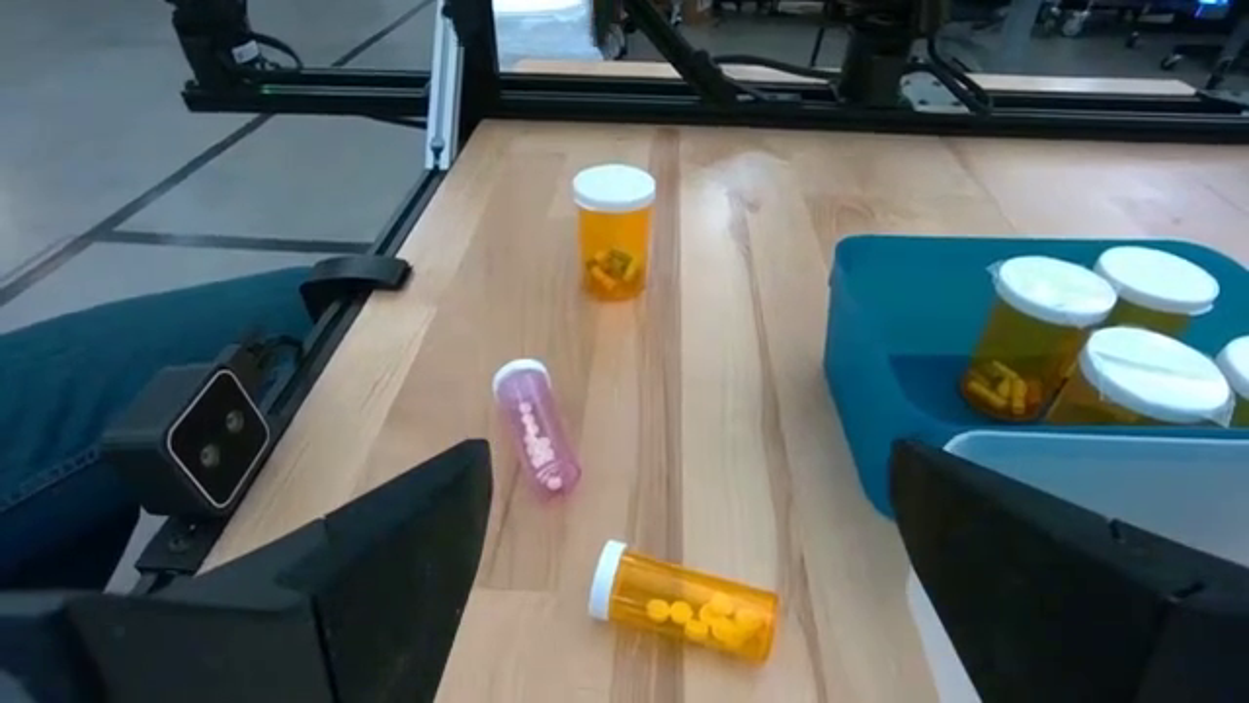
Query: If this photo were mirrored left to right, would the part of the teal bin at 912,284 end up on the right half?
Result: no
Query: Is less or more of the teal bin at 912,284 found on the photo's left half than on its right half?
Result: less
Query: Which direction would be a mistaken instruction for sliding from the slim pink bottle at 522,379 over to the white cap at 1050,289 in this image, left or right?
Result: left
Query: Suppose the slim pink bottle at 522,379 stays put and the white cap at 1050,289 is blown away from it. Would the white cap at 1050,289 drift to the right in the photo?
Result: yes
